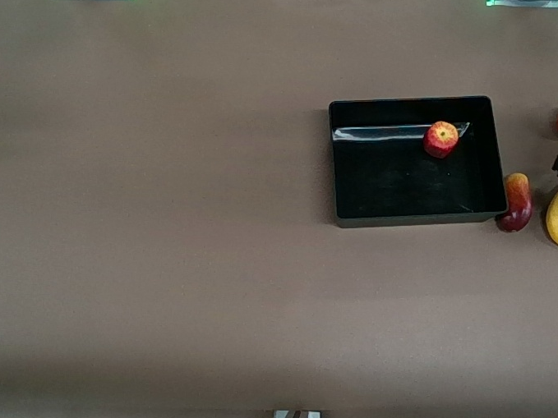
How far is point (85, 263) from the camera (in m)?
1.059
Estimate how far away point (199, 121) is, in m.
1.160
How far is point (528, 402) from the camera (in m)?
0.977
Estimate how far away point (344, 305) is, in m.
1.031
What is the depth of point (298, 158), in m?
1.128
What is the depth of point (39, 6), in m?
1.253
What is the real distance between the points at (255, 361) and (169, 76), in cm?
63.6
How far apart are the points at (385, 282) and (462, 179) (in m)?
0.273
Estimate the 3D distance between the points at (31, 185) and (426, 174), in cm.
81.9
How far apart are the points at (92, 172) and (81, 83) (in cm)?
21.7
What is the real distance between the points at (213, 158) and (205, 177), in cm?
4.4
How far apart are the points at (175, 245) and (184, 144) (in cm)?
21.9
